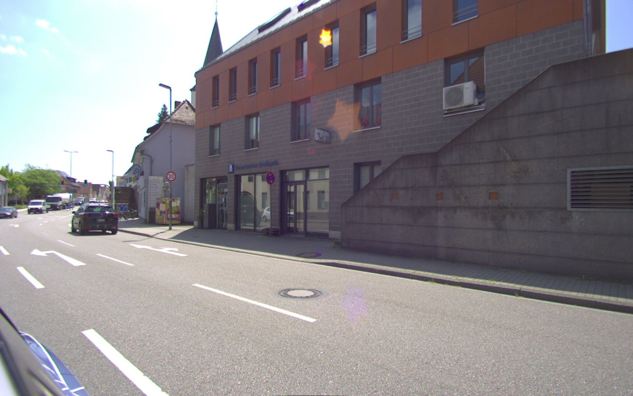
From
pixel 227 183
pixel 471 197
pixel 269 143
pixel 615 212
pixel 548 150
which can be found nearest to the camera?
pixel 615 212

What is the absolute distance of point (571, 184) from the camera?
6.63 metres

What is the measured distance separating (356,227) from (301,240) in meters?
3.77

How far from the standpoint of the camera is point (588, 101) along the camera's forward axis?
6.50m

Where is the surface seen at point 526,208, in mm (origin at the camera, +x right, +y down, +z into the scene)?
(4652, 232, 7114)

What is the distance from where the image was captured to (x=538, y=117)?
7.02 metres

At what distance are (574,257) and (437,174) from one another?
3.26 meters

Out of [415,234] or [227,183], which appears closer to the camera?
[415,234]

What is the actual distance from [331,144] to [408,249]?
19.4ft

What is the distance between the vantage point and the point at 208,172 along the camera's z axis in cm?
1946

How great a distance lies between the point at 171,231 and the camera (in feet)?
57.9

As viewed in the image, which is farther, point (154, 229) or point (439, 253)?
point (154, 229)

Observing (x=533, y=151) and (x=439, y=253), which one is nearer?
(x=533, y=151)

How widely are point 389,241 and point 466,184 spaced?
2553 mm

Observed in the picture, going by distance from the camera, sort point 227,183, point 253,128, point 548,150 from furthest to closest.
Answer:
1. point 227,183
2. point 253,128
3. point 548,150

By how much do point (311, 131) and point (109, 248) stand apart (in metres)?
8.69

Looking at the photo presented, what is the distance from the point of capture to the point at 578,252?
259 inches

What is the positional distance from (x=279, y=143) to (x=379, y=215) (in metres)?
7.49

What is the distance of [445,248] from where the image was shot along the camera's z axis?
27.1 feet

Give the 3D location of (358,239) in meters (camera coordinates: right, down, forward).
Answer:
(1.43, 1.25, 10.00)

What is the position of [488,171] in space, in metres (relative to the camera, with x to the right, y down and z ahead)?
(4.11, -0.58, 7.63)

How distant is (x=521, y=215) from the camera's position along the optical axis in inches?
284

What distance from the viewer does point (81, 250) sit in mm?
10570
